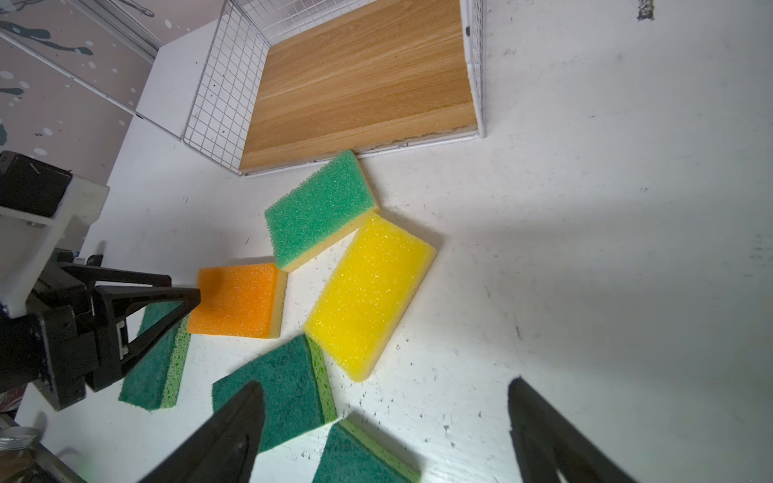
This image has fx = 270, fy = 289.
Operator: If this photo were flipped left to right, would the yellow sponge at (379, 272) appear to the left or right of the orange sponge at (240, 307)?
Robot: left
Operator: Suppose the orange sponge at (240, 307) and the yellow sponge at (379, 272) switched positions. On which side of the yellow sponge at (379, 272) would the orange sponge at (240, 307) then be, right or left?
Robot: right
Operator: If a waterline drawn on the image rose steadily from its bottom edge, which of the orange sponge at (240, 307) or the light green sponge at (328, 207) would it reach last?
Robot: the light green sponge
